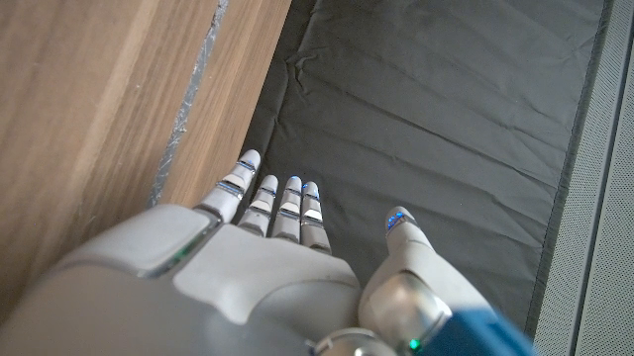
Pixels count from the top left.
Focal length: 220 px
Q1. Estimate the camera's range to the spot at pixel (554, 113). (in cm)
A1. Roughly 59.6 centimetres

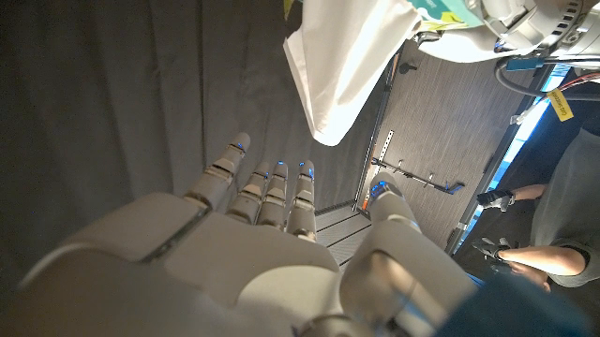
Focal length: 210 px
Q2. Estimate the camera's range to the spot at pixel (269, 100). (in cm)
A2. Roughly 62.0 centimetres

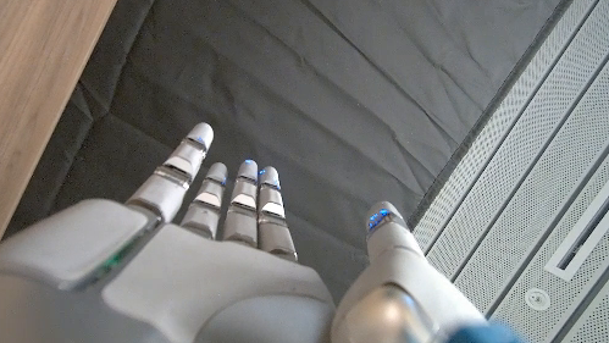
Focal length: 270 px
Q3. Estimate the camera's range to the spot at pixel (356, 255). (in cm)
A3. Roughly 74.1 centimetres

